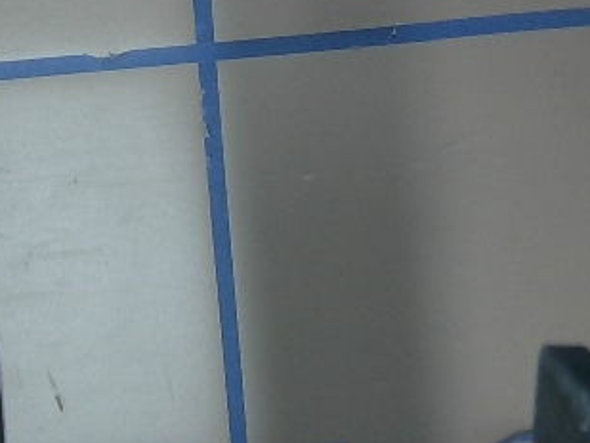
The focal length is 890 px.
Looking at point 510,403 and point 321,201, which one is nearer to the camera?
point 321,201

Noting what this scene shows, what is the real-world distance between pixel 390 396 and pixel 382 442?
0.029 meters

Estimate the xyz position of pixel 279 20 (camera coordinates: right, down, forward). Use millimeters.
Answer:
(-8, -108, 474)

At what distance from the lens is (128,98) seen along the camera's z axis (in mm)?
477

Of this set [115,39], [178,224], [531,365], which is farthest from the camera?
[531,365]

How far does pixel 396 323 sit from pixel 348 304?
0.030m

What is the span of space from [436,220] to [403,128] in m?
0.056

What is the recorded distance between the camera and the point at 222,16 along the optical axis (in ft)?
1.544

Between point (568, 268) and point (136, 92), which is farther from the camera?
point (568, 268)

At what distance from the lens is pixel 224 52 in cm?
47.6

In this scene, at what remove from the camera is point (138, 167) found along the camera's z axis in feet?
1.600

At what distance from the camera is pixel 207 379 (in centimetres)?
52.3

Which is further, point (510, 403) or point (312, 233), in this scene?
point (510, 403)

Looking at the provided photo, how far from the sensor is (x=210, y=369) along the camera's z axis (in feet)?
1.714

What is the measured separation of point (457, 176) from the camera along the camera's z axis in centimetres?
50.7

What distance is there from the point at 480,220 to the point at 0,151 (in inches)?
10.60

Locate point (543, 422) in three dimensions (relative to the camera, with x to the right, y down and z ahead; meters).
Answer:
(0.039, 0.032, 0.150)

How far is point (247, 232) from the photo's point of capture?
50.3cm

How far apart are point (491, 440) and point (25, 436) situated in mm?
273

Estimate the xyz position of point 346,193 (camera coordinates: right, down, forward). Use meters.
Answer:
(0.028, -0.016, 0.503)

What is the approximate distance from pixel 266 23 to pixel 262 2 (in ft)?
0.037

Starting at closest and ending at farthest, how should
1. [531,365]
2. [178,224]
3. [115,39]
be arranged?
[115,39], [178,224], [531,365]

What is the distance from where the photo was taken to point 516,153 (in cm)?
50.6
